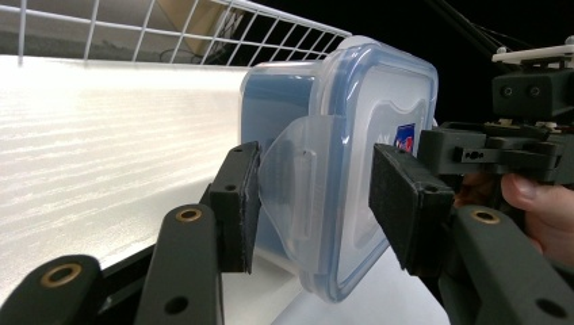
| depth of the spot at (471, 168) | 16.4 centimeters. |
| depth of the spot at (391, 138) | 15.2 centimeters. |
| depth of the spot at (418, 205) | 7.0 centimeters. |
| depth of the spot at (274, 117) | 11.3 centimeters. |
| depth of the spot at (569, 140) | 15.9 centimeters. |
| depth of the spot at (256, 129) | 12.2 centimeters. |
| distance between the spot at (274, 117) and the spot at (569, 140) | 16.5 centimeters. |
